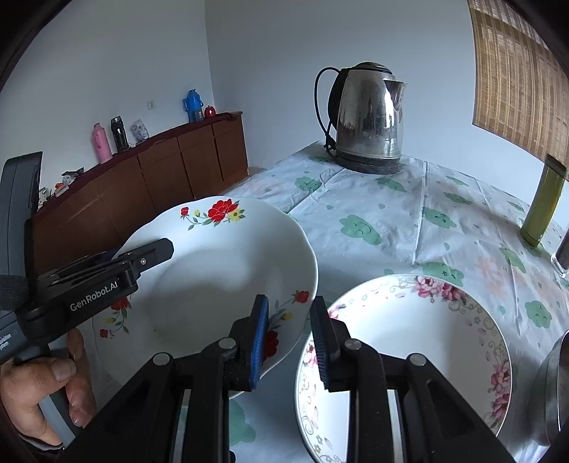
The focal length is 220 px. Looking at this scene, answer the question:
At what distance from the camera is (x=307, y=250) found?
5.52 inches

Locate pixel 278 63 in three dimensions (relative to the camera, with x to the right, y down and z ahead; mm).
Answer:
(-73, -1633, 1458)

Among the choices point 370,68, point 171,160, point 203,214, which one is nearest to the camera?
point 203,214

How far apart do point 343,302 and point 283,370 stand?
71mm

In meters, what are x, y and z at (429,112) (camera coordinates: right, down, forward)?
(1.031, -0.962, 1.107)

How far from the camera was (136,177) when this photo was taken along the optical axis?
4.416ft

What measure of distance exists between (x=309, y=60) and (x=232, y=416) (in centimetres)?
206.0

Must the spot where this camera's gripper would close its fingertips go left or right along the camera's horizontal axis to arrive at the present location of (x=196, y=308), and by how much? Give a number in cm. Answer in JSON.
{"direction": "left", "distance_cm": 6.5}

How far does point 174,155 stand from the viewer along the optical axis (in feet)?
5.19

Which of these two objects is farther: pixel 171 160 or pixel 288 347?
pixel 171 160

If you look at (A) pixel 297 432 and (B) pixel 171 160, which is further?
(B) pixel 171 160

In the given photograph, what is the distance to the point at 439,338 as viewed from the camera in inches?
5.75

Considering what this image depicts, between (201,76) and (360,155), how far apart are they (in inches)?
96.93

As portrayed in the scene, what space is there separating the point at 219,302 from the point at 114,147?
6.782 feet

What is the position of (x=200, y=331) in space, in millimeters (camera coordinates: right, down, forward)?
(-59, 58, 132)

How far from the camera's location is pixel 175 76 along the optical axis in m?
1.55

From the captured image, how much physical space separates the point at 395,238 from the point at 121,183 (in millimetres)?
1768

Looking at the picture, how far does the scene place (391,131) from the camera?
385mm

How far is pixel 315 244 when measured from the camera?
261 mm

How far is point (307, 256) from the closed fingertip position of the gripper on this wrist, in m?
0.03

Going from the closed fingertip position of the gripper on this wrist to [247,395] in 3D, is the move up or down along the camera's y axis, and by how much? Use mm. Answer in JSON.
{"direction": "down", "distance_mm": 76}

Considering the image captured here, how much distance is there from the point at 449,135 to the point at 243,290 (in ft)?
5.79

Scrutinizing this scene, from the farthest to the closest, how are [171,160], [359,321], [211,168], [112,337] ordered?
[211,168], [171,160], [359,321], [112,337]

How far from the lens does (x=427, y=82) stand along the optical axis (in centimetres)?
96.6

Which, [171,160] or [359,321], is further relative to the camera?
[171,160]

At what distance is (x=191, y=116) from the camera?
6.174ft

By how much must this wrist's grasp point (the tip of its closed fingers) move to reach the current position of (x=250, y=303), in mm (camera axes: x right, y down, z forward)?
(-26, 3, 14)
